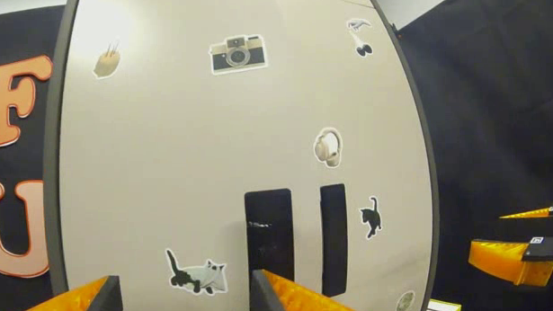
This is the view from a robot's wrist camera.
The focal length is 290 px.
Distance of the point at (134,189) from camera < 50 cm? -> Yes.
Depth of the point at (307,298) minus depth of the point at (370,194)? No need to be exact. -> -25 cm.
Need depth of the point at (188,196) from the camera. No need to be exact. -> 28 cm.
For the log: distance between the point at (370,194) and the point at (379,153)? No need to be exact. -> 7 cm.
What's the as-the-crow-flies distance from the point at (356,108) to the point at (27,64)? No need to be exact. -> 93 cm.
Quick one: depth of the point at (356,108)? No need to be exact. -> 39 cm.
